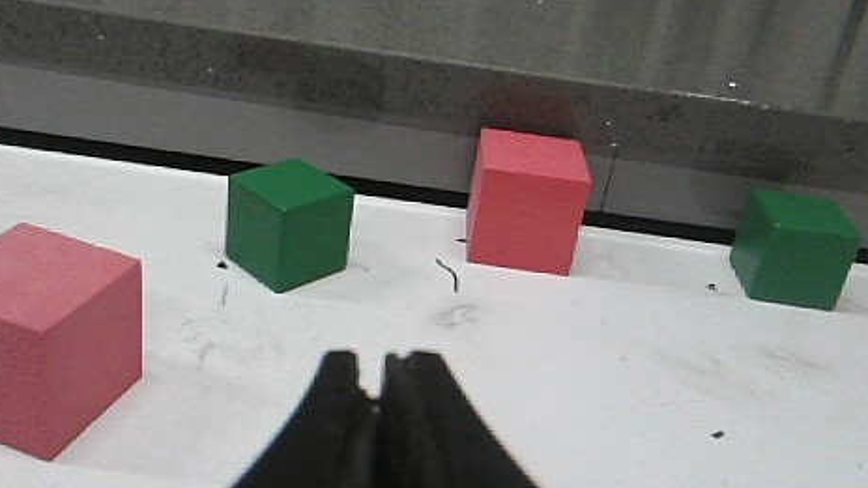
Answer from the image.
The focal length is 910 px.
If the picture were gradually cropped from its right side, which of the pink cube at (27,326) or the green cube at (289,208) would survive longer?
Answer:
The pink cube.
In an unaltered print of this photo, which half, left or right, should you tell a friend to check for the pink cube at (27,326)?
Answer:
Left.
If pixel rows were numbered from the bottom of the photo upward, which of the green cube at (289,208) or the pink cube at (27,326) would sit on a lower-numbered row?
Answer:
The pink cube.
